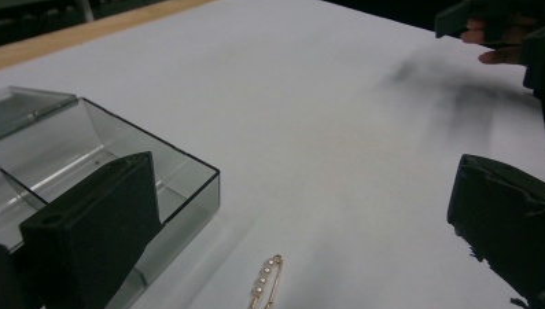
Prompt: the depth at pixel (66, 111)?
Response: 20.4 cm.

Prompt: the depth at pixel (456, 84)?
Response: 37.5 cm.

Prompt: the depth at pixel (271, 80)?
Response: 33.6 cm.

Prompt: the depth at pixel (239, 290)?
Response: 16.6 cm.

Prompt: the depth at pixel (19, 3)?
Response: 139.4 cm.

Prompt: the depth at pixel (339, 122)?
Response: 29.1 cm.

